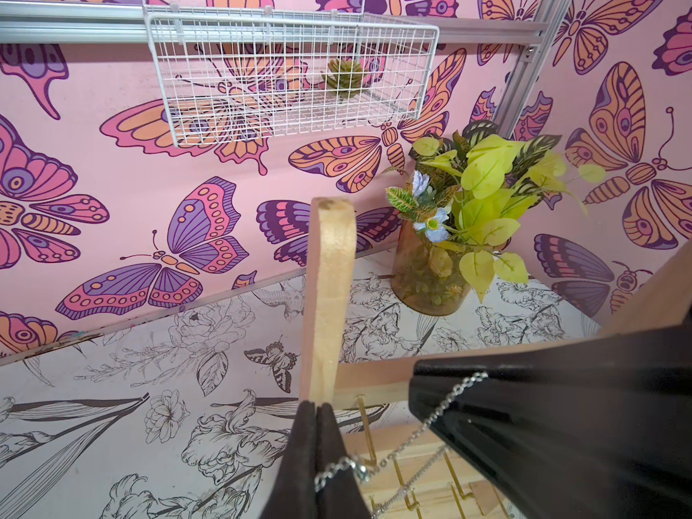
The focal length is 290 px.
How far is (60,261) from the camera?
1.243 ft

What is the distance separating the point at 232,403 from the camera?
398mm

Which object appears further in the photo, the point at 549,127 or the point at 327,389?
the point at 549,127

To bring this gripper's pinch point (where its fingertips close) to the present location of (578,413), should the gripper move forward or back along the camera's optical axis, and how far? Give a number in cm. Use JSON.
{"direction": "back", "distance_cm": 1.8}

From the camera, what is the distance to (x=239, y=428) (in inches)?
14.84

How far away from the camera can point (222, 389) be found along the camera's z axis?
1.344ft

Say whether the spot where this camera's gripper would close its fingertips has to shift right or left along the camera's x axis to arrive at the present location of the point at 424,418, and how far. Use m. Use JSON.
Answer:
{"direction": "right", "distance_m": 0.036}

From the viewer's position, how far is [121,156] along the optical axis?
0.351 meters

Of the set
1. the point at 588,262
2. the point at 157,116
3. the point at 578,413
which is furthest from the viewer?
the point at 588,262

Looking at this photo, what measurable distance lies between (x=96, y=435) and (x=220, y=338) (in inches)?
7.33

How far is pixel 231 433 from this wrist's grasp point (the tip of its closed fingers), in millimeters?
351

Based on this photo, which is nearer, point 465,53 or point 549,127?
point 465,53

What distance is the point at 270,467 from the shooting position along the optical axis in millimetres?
353

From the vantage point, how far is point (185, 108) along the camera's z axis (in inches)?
14.16

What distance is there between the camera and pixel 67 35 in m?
0.251

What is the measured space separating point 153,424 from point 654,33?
0.904 m

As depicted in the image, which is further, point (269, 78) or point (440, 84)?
point (440, 84)

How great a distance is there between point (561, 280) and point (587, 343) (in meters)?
0.715

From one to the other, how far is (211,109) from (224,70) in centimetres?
4.9

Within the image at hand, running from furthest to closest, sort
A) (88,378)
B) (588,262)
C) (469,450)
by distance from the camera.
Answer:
1. (588,262)
2. (88,378)
3. (469,450)

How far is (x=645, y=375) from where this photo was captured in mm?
78

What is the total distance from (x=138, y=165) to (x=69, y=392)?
0.311 m

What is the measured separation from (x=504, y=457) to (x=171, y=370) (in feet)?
1.510

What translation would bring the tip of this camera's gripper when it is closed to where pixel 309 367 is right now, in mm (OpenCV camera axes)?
(-6, -5, 30)

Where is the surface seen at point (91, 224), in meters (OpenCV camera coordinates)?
(-0.360, -0.047, 0.375)

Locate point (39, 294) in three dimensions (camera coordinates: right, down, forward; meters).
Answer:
(-0.455, 0.049, 0.387)

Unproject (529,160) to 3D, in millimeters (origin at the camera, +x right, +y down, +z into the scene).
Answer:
(268, -138, 459)
